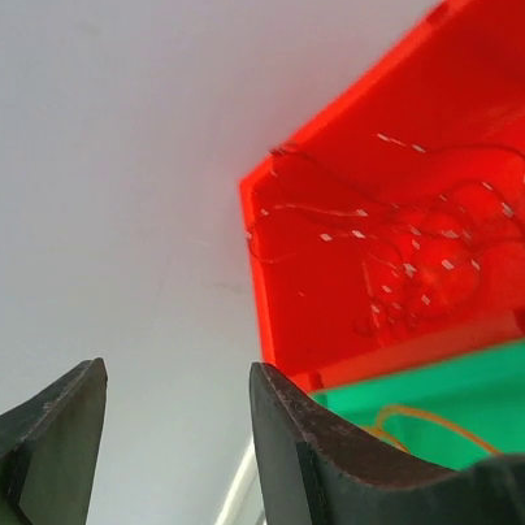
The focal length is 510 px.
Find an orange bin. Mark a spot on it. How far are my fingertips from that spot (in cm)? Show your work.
Where the fingertips would meet: pixel (176, 369), depth ≈ 14.9 cm
Orange bin: pixel (428, 222), depth ≈ 25.0 cm
Ahead = object depth − fingertip depth = 25.0 − 14.9 = 10.1 cm
Right of the fingertips ≈ 12.1 cm
Down from the fingertips ≈ -6.1 cm
Straight-line distance = √(ahead² + right² + down²) = √(10.1² + 12.1² + (-6.1)²) = 16.9 cm
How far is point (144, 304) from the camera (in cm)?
28.2
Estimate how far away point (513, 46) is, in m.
0.182
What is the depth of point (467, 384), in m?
0.160
